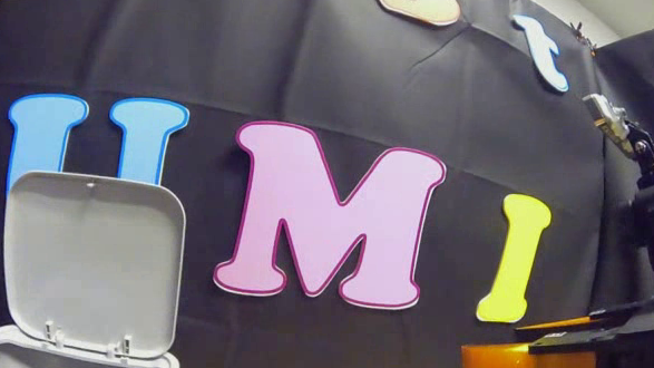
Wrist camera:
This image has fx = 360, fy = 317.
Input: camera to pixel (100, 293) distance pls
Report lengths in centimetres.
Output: 29.6 cm
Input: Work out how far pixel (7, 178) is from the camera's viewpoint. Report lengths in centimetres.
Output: 44.0 cm
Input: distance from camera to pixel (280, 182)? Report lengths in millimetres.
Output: 569 mm
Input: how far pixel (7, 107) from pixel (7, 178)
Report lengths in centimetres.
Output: 15.5 cm
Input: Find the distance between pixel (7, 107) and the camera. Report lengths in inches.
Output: 17.5 in
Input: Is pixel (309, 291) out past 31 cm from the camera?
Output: yes
